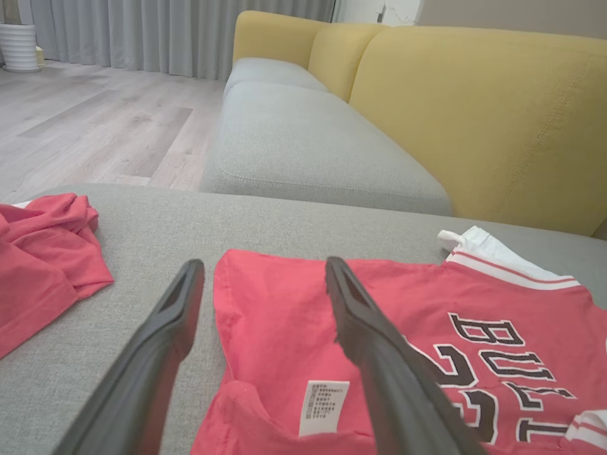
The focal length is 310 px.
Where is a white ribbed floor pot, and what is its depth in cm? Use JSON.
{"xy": [16, 35], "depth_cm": 250.3}
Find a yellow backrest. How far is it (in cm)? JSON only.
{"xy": [525, 112], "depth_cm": 57.8}
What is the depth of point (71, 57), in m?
3.272
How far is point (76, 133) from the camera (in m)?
1.596
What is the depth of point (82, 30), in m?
3.144
